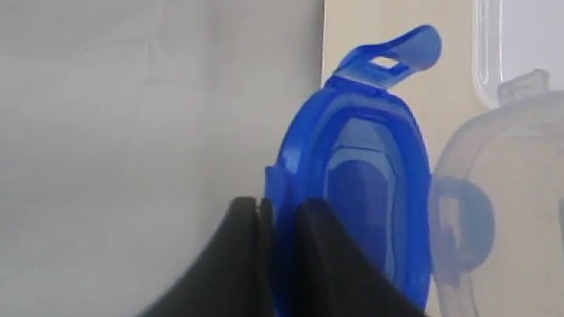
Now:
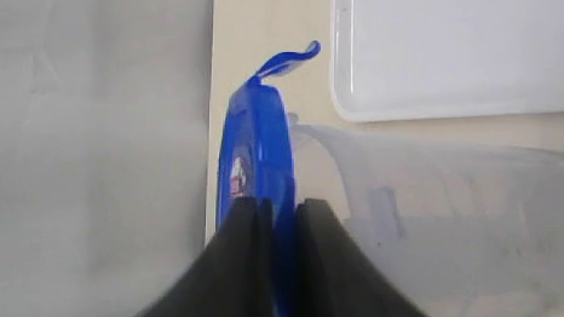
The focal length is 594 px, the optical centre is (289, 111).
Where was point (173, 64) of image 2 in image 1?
[283, 57]
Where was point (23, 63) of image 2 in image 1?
[138, 55]
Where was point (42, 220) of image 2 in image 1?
[155, 215]
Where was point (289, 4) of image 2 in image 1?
out of view
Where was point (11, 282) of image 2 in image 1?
[124, 277]
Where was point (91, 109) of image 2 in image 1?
[202, 102]
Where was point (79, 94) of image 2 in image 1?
[190, 87]
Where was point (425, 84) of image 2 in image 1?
out of view
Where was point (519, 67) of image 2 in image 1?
out of view
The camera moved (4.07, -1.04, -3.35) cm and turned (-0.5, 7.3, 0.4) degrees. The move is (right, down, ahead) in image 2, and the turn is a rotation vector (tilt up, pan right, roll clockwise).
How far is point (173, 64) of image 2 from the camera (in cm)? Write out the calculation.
Same point in image 1: (283, 57)
Lens distortion: small
Corrected for the turn = (283, 57) rotated by (0.5, -7.3, -0.4) degrees = (206, 52)
Disparity in x = 206 - 173 = 33 px
Pixels from centre = 206 - 289 = -83 px
Depth = (focal length * move right - pixels from centre * move ahead) / disparity = (594 * 4.07 - (-83) * (-3.35)) / 33 = (2417.58 - 278.05) / 33 = 2139.53 / 33 = 64.8 cm
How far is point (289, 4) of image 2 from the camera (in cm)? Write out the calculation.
Same point in image 1: out of view, so can't triangulate
Estimated depth: about 52.6 cm
